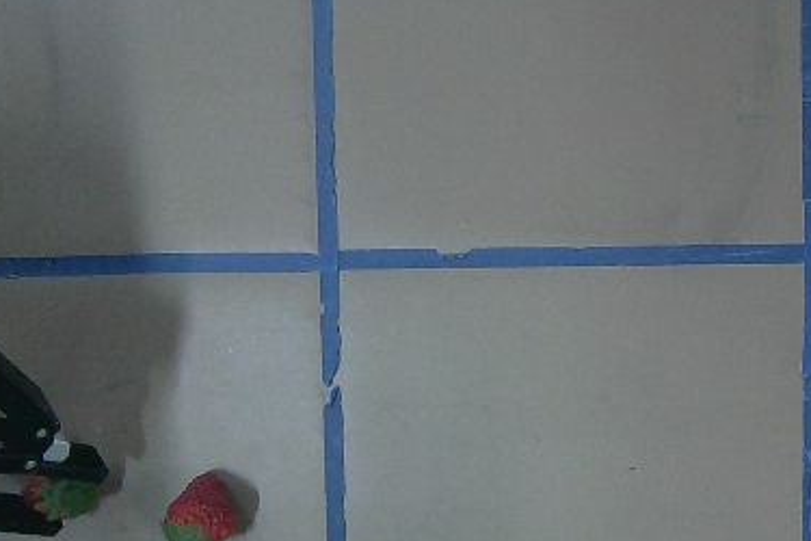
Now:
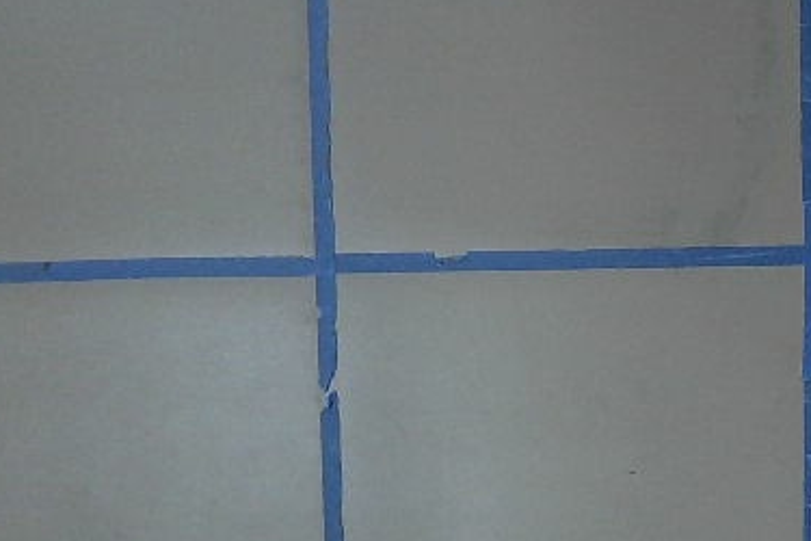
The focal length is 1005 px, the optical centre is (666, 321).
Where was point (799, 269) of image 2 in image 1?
[799, 267]
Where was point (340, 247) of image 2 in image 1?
[344, 244]
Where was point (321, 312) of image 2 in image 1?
[324, 308]
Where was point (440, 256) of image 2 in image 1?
[443, 253]
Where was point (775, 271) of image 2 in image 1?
[776, 269]
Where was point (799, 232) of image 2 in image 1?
[799, 231]
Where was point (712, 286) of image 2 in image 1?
[713, 284]
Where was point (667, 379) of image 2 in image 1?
[667, 376]
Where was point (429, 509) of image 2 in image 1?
[430, 504]
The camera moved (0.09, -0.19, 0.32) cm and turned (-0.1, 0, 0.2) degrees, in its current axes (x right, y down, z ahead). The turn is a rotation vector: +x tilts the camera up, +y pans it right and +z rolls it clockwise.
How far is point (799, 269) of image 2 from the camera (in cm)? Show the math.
In image 1: (799, 267)
Lens distortion: small
Without the rotation = (799, 267) rotated by (0.1, 0, -0.2) degrees = (799, 265)
Disparity in y = 265 - 269 = -4 px, too small to triangulate
Depth: about 50.5 cm
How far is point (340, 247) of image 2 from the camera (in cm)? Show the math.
In image 1: (344, 244)
Lens distortion: small
Without the rotation = (344, 244) rotated by (0.1, 0, -0.2) degrees = (344, 243)
Disparity in x = 344 - 340 = 4 px, too small to triangulate
Depth: about 50.0 cm
